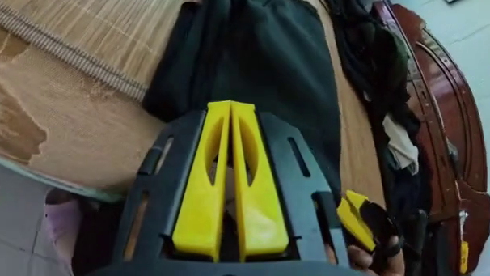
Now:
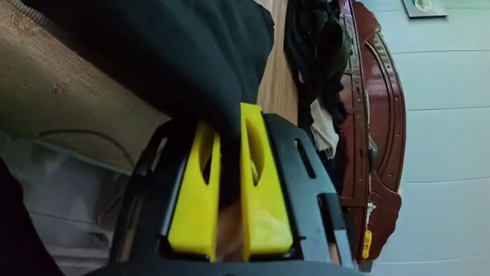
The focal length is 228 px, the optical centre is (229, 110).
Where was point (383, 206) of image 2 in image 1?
[476, 211]
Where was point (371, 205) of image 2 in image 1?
[463, 214]
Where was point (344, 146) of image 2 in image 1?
[424, 158]
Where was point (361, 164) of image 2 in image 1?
[446, 172]
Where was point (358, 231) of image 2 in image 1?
[453, 244]
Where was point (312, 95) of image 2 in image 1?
[381, 111]
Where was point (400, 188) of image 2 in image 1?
[488, 188]
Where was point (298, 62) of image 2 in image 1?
[360, 82]
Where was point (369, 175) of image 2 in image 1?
[456, 181]
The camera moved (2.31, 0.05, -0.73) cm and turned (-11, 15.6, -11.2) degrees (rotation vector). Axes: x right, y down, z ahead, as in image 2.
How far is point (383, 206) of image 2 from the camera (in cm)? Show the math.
In image 1: (476, 211)
Lens distortion: too large to triangulate
Depth ≈ 113.6 cm
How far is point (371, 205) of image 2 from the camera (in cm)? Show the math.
In image 1: (463, 214)
Lens distortion: too large to triangulate
Depth ≈ 113.9 cm
